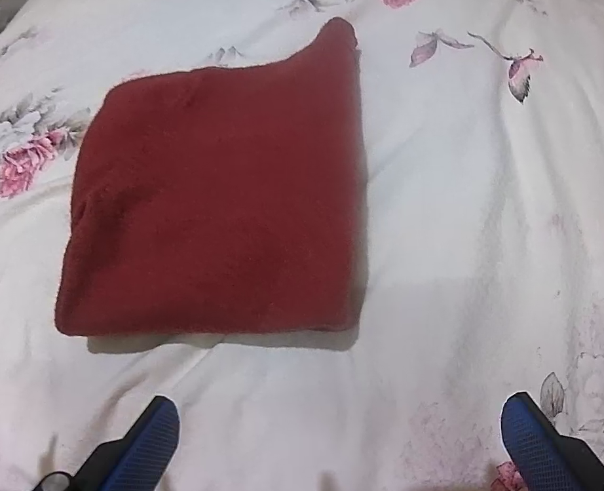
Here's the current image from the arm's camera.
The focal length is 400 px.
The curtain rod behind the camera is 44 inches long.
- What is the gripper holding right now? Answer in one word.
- Nothing
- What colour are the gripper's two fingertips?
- The gripper's fingertips are blue and black.
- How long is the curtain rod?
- The curtain rod is 44 inches long.
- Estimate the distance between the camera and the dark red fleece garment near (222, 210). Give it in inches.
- About 11.6in
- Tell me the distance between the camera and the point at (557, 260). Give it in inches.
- About 11.1in
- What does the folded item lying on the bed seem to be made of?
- Soft, fleece-like fabric
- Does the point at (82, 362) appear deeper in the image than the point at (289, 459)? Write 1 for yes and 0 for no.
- 1
